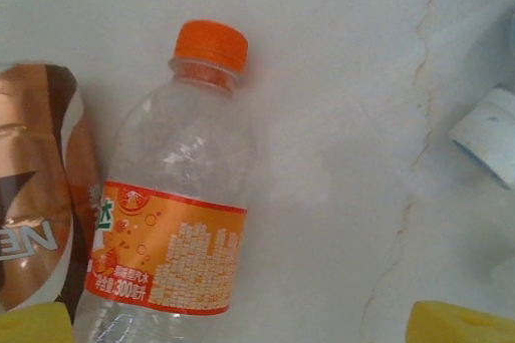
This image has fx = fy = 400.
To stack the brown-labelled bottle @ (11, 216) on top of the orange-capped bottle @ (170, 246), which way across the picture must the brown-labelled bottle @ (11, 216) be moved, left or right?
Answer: right
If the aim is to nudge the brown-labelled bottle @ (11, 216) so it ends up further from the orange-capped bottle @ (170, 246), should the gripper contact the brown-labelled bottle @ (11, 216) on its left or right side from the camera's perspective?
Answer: right
